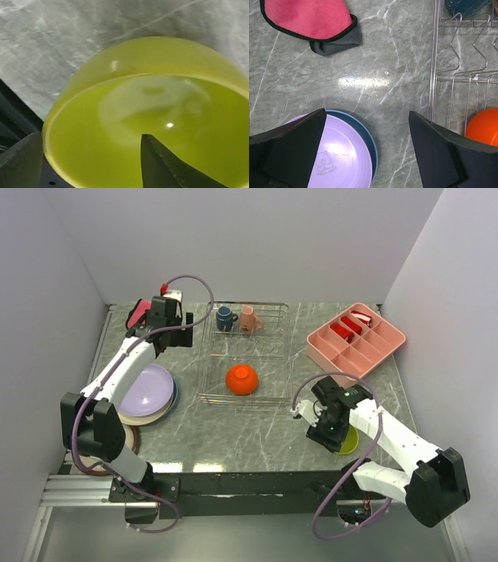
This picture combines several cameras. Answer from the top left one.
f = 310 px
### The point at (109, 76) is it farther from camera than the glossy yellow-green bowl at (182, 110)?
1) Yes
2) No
2

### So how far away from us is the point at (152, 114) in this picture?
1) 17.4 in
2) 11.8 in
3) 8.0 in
3

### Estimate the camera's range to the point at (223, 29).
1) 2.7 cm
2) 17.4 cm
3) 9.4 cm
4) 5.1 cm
2

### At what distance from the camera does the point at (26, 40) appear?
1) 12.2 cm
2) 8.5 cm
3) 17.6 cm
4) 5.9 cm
3

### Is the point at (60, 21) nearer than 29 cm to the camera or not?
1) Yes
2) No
1

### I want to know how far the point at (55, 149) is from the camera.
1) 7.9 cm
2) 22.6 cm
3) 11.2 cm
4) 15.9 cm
4

